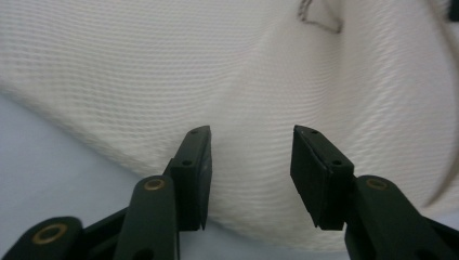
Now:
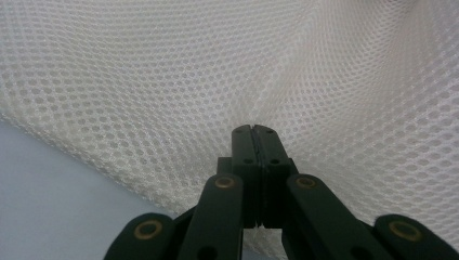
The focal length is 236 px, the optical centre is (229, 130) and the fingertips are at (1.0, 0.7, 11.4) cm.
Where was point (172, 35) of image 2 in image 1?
[155, 51]
